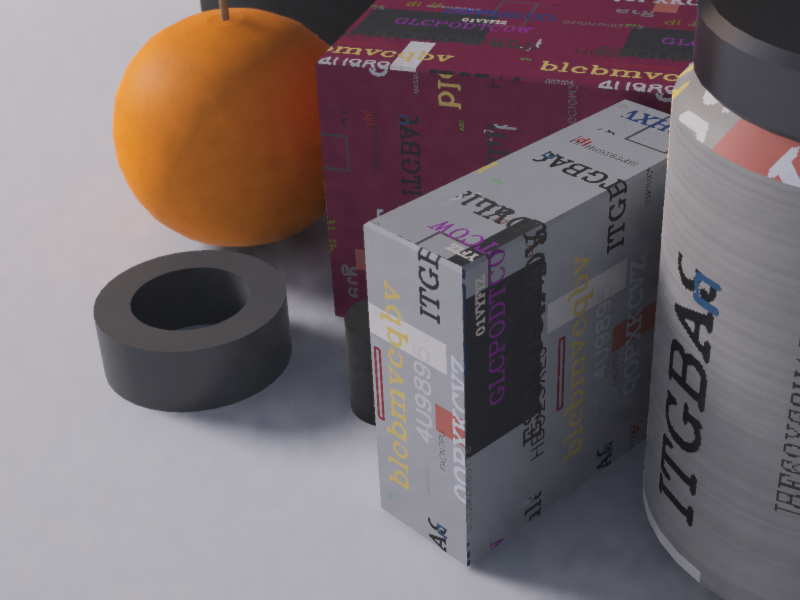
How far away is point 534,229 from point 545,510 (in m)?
0.076

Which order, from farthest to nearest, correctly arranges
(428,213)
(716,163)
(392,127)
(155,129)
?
(155,129) → (392,127) → (428,213) → (716,163)

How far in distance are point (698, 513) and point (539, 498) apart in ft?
0.141

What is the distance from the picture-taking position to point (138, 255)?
410mm

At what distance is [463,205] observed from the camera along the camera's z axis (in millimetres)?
267

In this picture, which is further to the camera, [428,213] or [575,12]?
[575,12]

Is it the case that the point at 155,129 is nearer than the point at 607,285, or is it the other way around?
the point at 607,285

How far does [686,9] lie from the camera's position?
0.353 m

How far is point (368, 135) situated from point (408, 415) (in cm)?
9.1

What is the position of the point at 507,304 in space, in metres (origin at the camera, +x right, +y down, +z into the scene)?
(0.021, 0.001, 0.260)

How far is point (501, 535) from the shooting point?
0.290 metres

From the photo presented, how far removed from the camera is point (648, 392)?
313 millimetres

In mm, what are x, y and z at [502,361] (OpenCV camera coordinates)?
(21, 13, 266)

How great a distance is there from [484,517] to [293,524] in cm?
4.7

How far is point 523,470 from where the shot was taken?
28.7 centimetres

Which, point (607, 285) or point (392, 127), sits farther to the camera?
point (392, 127)

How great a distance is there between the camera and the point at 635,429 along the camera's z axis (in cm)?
31.5

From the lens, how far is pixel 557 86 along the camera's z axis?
12.43 inches

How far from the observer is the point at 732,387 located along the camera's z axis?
242 millimetres

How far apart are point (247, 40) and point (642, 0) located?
112mm

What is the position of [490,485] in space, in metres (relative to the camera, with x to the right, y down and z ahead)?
(0.019, 0.040, 0.280)

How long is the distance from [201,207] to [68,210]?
0.081m

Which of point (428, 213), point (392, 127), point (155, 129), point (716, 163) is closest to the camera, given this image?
point (716, 163)
